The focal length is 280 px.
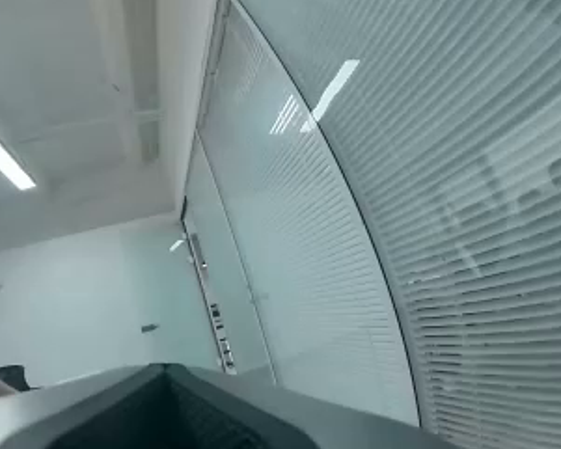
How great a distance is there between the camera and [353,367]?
40.21 inches

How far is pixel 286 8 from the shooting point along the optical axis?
0.831 m

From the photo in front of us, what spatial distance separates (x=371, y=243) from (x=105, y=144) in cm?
401.8

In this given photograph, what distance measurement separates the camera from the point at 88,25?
1850 mm

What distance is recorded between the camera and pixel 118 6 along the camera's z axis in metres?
1.754

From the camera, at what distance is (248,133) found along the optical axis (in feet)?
4.431

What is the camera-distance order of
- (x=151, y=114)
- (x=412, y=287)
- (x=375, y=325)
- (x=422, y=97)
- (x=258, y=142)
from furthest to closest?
(x=151, y=114) → (x=258, y=142) → (x=375, y=325) → (x=412, y=287) → (x=422, y=97)

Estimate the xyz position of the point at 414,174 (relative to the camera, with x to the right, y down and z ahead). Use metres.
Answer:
(0.315, -0.114, 0.672)

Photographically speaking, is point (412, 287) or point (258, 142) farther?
point (258, 142)

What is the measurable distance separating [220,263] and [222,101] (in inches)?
55.62

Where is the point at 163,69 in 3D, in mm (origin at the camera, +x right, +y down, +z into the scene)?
(-1086, -1598, 2463)

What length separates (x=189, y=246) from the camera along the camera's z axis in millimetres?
4226

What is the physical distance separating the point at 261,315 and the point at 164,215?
3.097 m

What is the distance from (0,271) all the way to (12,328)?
3.114 feet

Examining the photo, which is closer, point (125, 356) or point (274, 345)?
point (274, 345)

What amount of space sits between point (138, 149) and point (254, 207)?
130.48 inches

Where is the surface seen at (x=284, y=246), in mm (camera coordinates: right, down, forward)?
(19, 102, 1327)

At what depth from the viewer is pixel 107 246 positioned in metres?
3.688

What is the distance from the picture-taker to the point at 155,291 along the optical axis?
3.781m

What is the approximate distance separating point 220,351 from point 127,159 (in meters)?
3.413

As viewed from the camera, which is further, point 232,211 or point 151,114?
point 151,114

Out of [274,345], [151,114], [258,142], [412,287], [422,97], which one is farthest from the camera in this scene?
[151,114]

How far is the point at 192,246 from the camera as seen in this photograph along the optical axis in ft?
13.751
